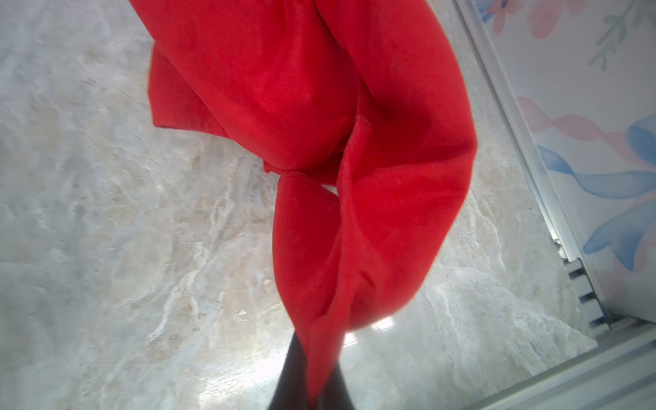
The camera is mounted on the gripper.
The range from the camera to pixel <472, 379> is twenty-six centimetres.
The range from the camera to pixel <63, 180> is twenty-seven centimetres.
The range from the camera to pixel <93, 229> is twenty-seven centimetres.
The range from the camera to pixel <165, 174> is twenty-seven centimetres.
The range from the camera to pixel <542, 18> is twenty-eight centimetres.
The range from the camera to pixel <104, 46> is twenty-nine centimetres.
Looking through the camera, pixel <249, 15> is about seventeen centimetres away.
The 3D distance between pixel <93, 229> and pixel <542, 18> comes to fifty-eight centimetres.
